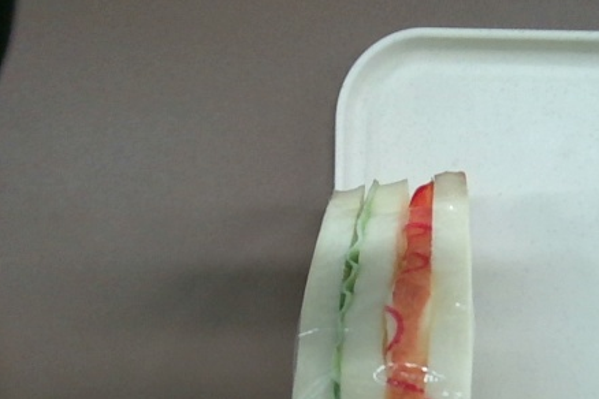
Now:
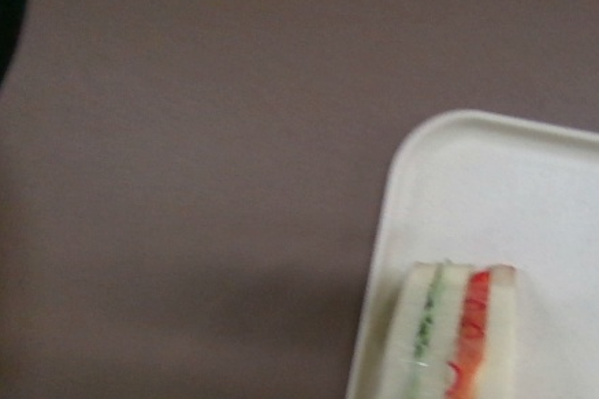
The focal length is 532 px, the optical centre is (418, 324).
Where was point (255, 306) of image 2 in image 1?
[219, 287]
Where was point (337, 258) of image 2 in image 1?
[296, 220]
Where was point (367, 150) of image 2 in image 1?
[307, 96]
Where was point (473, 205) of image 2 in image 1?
[432, 136]
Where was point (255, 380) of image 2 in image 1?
[233, 365]
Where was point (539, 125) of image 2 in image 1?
[489, 32]
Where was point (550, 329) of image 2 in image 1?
[537, 259]
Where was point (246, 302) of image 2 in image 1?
[210, 284]
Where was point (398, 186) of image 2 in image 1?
[347, 129]
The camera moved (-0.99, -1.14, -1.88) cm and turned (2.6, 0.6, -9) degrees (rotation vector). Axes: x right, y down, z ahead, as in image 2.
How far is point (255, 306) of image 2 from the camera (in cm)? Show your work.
Same point in image 1: (219, 287)
Lens distortion: small
Without the rotation = (219, 287) rotated by (-2.6, -0.6, 9) degrees = (220, 280)
Shift in x = 220 − 255 = -35 px
Pixels from centre = 220 − 418 = -198 px
Depth = (focal length × move right − pixels from centre × move ahead) ÷ shift = (532 × (-0.99) − (-198) × (-1.88)) ÷ (-35) = (-526.68 − 372.24) ÷ (-35) = -898.92 ÷ (-35) = 25.7 cm
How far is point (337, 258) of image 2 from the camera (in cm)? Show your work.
Same point in image 1: (296, 220)
Lens distortion: small
Without the rotation = (296, 220) rotated by (-2.6, -0.6, 9) degrees = (307, 226)
Shift in y = 226 − 258 = -32 px
Pixels from centre = 226 − 324 = -98 px
Depth = (focal length × move down − pixels from centre × move ahead) ÷ shift = (532 × (-1.14) − (-98) × (-1.88)) ÷ (-32) = (-606.48 − 184.24) ÷ (-32) = -790.72 ÷ (-32) = 24.7 cm
